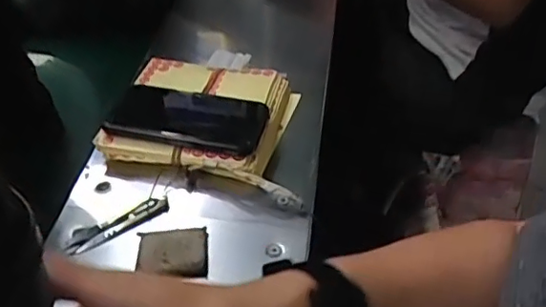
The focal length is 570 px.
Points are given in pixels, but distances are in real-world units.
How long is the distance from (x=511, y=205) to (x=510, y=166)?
0.413 ft

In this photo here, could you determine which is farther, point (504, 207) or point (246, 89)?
point (504, 207)

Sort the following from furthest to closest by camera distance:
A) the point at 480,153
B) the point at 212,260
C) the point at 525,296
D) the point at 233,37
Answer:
the point at 233,37, the point at 480,153, the point at 212,260, the point at 525,296

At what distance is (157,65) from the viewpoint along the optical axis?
0.683 m

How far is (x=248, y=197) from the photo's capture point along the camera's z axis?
0.578 m

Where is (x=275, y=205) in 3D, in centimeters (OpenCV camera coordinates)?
(0.2, 5.1, 56.7)

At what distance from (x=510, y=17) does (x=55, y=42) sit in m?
0.717

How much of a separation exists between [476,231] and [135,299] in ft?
0.817

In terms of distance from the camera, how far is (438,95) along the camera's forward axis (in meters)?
1.046

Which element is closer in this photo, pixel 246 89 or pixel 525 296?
pixel 525 296

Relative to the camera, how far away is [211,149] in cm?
57.6

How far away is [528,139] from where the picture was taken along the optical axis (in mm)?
1201

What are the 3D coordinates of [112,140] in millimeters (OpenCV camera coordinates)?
(-165, -13, 589)

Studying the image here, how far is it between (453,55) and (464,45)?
0.026 meters

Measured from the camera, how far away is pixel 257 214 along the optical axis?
55.7 cm

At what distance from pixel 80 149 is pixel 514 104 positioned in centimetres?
80.9

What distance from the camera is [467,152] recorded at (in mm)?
1168

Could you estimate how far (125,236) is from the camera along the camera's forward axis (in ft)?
1.713

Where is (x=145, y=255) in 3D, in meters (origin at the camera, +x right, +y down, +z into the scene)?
(-0.113, 0.090, 0.507)

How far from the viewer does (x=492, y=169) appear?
4.020ft

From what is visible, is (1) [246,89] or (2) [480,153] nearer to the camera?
(1) [246,89]

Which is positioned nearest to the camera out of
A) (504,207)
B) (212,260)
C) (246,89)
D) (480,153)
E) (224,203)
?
(212,260)

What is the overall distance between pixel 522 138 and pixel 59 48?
0.910 metres
